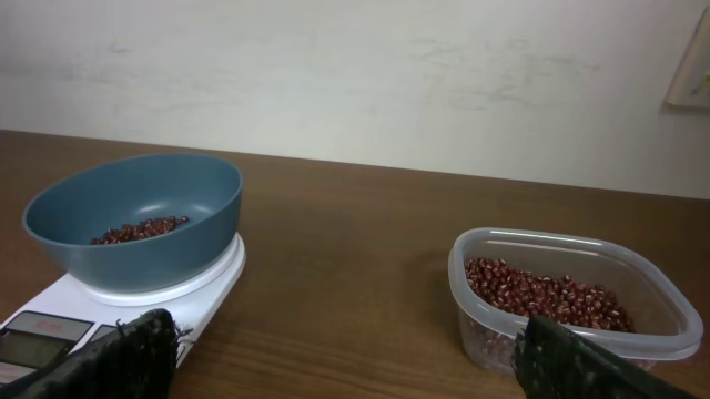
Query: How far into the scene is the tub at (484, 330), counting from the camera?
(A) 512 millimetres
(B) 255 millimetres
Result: B
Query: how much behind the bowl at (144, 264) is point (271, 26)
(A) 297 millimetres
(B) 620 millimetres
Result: A
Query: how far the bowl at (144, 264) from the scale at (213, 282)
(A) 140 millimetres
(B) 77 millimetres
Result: B
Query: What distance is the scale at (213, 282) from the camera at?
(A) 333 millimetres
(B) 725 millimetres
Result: A
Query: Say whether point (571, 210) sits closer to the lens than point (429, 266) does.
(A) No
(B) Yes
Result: A
